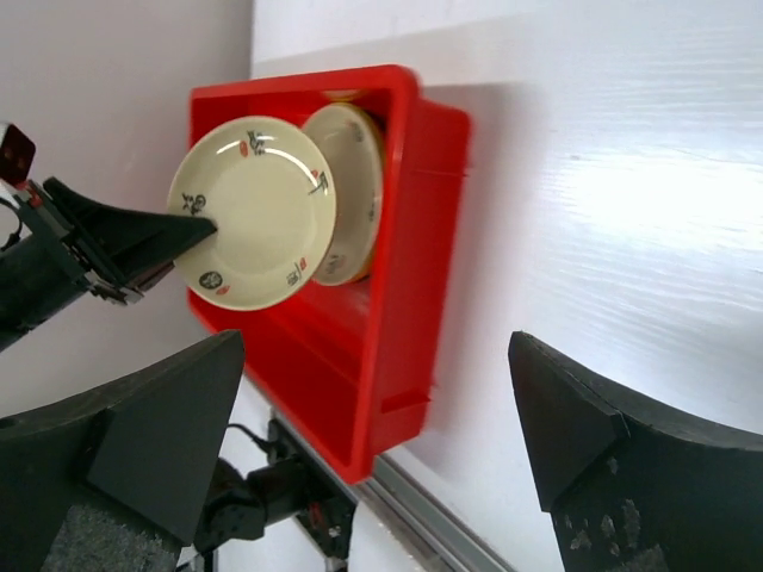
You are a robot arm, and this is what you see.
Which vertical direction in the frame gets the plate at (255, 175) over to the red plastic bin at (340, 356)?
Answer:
down
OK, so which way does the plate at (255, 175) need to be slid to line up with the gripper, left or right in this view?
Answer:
right
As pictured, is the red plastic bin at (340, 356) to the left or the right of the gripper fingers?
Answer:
left
